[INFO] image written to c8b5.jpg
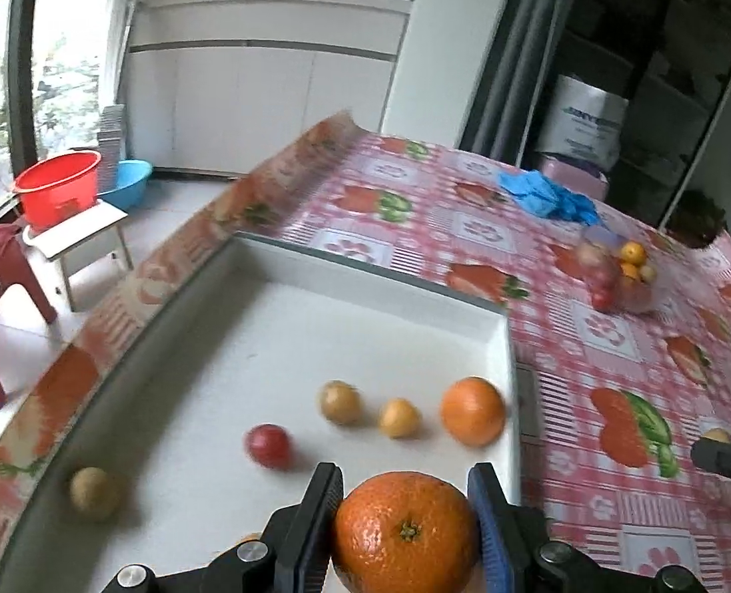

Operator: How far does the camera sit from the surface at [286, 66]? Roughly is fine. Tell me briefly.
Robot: It's 1341 mm away.
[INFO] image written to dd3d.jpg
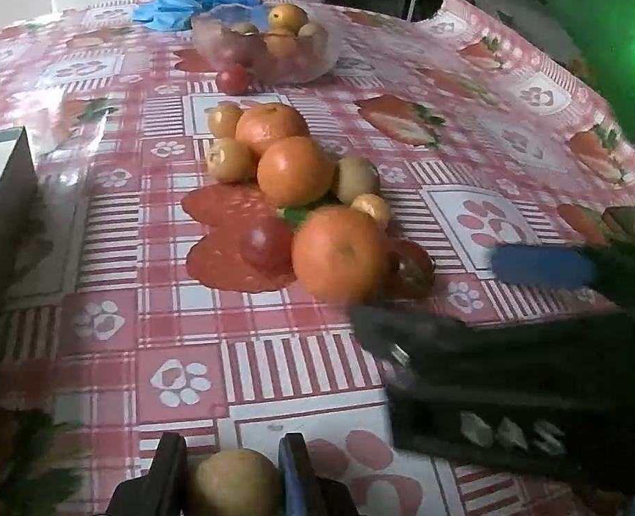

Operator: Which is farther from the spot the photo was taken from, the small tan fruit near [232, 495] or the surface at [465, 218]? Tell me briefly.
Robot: That's the surface at [465, 218].
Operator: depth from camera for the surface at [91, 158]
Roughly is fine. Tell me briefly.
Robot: I'd estimate 216 mm.
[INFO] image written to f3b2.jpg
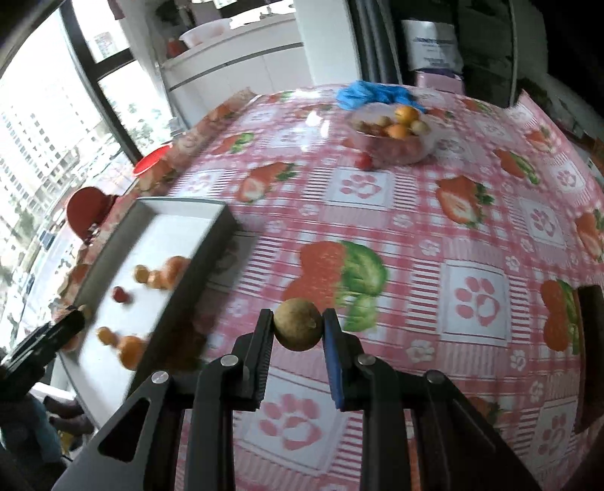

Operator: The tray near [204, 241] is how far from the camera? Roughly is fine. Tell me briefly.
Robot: Depth: 209 mm.
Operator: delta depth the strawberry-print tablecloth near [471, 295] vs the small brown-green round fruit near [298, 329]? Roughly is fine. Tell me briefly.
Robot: The strawberry-print tablecloth near [471, 295] is farther by 51 mm.
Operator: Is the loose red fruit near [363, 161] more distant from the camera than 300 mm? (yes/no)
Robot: No
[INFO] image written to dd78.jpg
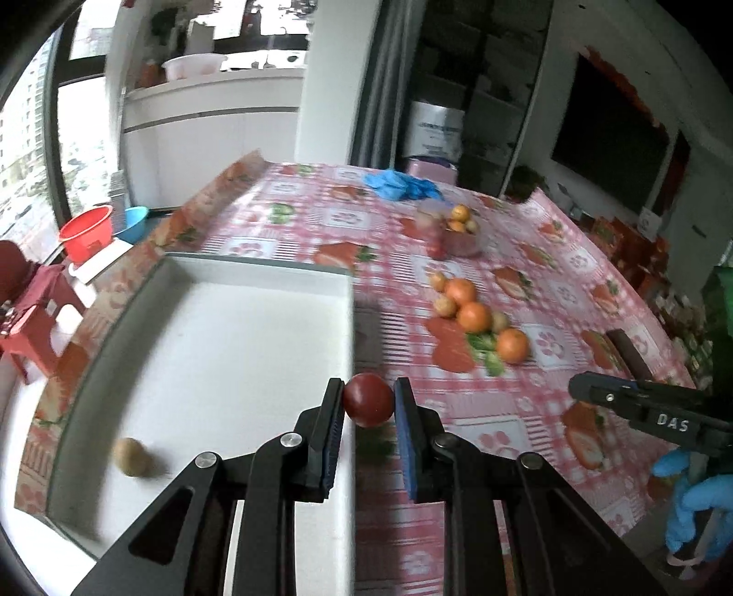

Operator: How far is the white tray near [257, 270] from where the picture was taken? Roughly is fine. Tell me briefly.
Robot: Its depth is about 270 mm.
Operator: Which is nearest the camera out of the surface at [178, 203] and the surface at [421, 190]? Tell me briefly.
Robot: The surface at [421, 190].
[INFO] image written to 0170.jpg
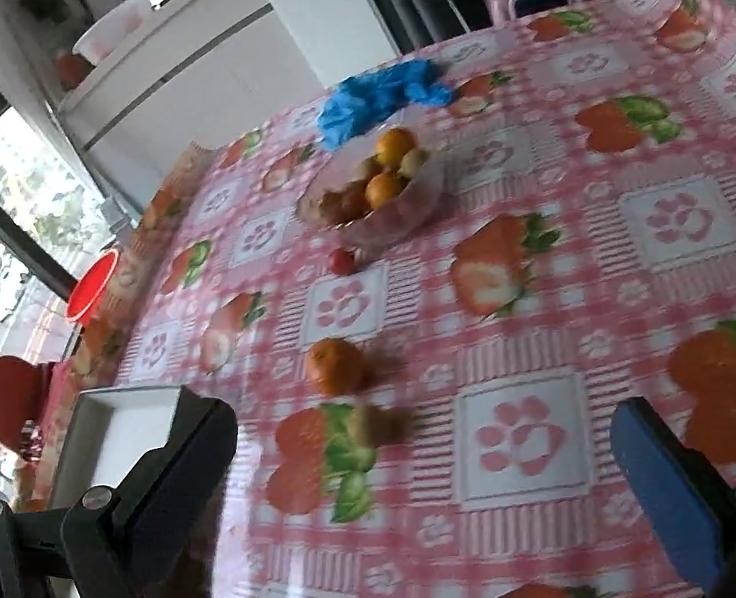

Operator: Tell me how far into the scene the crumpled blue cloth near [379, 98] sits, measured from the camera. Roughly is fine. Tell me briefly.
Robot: Its depth is about 499 mm.
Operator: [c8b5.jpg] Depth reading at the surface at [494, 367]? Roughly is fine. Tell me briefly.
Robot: I'd estimate 273 mm.
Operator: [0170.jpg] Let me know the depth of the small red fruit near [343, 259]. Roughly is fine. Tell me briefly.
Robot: I'd estimate 353 mm.
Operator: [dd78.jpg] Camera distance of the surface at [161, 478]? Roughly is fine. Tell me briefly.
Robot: It's roughly 128 mm from the lens.
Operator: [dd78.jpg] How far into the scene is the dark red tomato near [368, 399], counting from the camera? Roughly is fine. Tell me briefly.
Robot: It's roughly 109 mm from the lens.
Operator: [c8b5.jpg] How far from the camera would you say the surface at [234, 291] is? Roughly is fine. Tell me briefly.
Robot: It's 292 mm away.
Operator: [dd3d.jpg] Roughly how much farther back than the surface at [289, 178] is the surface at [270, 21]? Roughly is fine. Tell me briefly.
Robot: That's about 148 mm.
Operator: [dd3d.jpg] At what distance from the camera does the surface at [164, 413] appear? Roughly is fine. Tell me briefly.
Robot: That's 123 mm.
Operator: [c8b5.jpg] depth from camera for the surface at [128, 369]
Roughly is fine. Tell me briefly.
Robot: 188 mm from the camera.
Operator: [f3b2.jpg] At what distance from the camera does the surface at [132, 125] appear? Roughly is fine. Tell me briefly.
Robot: The surface at [132, 125] sits about 1412 mm away.
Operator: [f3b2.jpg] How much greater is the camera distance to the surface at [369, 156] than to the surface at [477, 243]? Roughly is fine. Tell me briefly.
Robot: Estimated 76 mm.
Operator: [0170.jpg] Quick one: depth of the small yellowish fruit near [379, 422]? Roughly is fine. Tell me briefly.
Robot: 248 mm from the camera.
